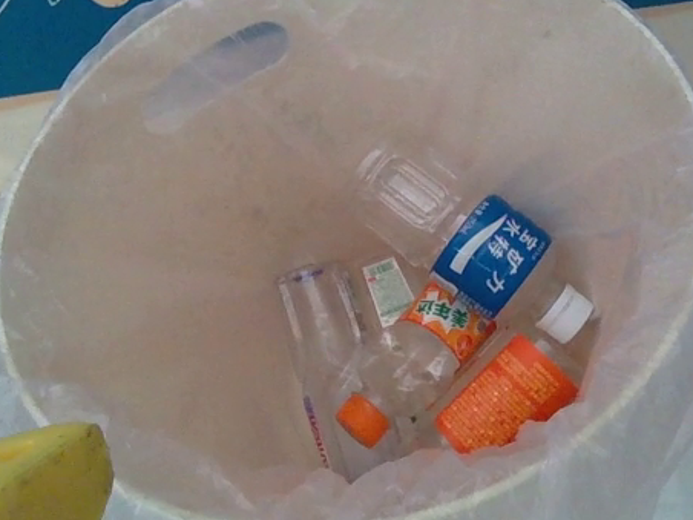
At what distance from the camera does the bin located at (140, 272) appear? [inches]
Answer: ~12.2 inches.
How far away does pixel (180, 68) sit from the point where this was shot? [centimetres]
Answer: ~30.0 centimetres.
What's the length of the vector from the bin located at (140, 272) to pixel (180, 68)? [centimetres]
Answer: ~10.3 centimetres.
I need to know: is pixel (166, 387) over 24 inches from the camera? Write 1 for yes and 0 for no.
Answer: 0
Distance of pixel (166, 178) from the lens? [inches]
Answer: ~12.7 inches.
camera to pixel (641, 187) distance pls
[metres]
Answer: ~0.222 metres.
